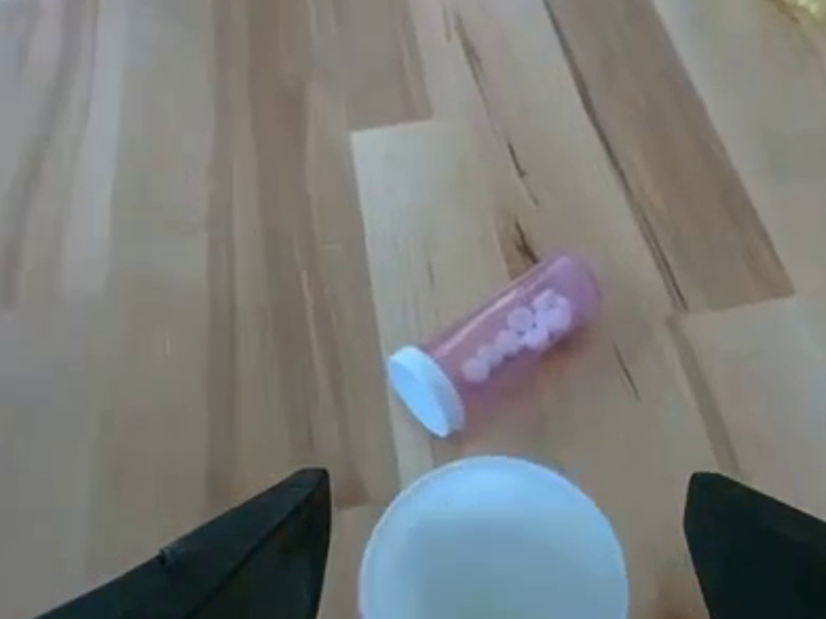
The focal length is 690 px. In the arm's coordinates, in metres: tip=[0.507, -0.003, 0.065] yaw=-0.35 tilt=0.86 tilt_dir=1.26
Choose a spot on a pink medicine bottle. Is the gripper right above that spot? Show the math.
Pink medicine bottle: at (453, 372)
Going straight down, the gripper lands at: (522, 526)
Offset right in the image ~ -0.016 m
Offset up in the image ~ 0.059 m
Image right, in the arm's axes = (cos(yaw), sin(yaw)) = (cos(-0.35), sin(-0.35)) = (0.939, -0.343)
Image up, in the arm's axes = (-sin(yaw), cos(yaw)) = (0.343, 0.939)
Move = offset right * image right + offset up * image up = -0.016 * (0.939, -0.343) + 0.059 * (0.343, 0.939) = (0.005, 0.061) m
Target = tip + move = (0.507, -0.003) + (0.005, 0.061) = (0.512, 0.058) m
Length of the move = sqrt(0.005**2 + 0.061**2) = 0.061 m
Lined up (within 0.02 m)? 0.061 >= 0.02, so no
